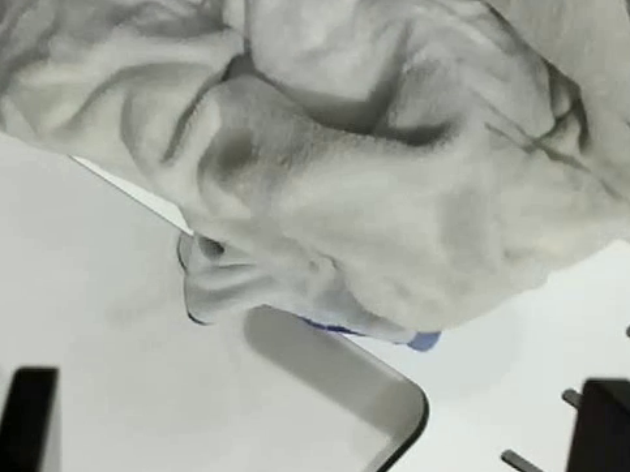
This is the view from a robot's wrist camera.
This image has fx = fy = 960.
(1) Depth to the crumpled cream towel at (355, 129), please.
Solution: 65.1 cm
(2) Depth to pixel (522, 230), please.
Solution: 73.1 cm
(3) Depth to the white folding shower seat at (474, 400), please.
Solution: 101.5 cm
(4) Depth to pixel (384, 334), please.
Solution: 80.6 cm
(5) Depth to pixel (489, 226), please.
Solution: 67.7 cm
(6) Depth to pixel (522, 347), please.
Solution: 101.1 cm
